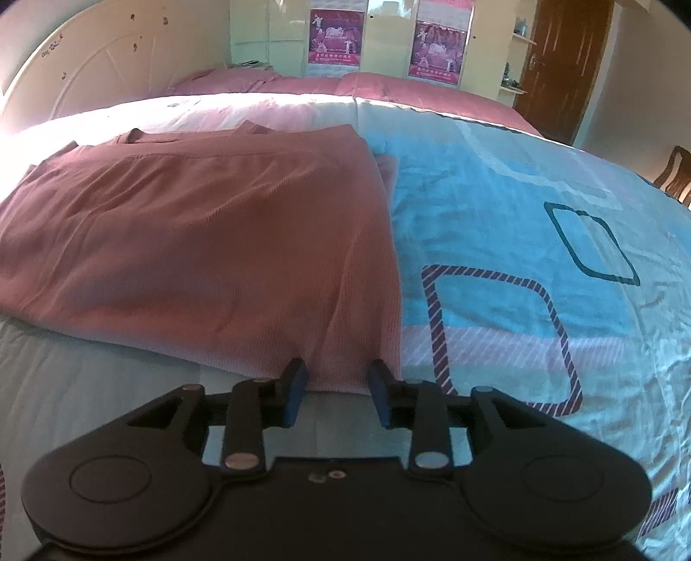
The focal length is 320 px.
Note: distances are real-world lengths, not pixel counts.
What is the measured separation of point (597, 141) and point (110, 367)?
3.658m

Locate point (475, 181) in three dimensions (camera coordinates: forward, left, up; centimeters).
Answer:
(31.8, -14.4, 13.3)

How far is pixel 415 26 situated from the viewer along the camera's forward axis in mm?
1700

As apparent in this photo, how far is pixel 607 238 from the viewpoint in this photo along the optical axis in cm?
28.0

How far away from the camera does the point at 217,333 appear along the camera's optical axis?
6.11 inches

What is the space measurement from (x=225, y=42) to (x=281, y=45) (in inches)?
17.12

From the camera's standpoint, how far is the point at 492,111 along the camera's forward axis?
1362 millimetres

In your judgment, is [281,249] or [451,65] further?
[451,65]

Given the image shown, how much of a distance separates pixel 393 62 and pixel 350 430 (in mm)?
2650

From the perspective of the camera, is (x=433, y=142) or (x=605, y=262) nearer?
(x=605, y=262)

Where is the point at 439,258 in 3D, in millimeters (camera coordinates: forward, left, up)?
(234, -72, 33)

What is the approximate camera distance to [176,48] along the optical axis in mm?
1209

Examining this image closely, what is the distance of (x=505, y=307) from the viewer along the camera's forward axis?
0.207 meters

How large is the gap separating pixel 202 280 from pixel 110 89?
4.816 feet

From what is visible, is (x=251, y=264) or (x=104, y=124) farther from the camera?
(x=104, y=124)

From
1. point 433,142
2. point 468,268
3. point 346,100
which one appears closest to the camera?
point 468,268

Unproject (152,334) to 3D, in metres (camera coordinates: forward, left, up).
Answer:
(0.152, 0.103, -0.017)

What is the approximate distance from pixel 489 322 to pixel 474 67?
105.55 inches

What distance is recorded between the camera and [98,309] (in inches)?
6.23

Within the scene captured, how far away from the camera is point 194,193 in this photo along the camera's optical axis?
20.8cm

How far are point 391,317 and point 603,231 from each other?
0.326m

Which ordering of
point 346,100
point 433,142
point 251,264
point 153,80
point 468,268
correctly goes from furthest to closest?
point 153,80
point 346,100
point 433,142
point 468,268
point 251,264

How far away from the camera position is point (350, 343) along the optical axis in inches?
6.04
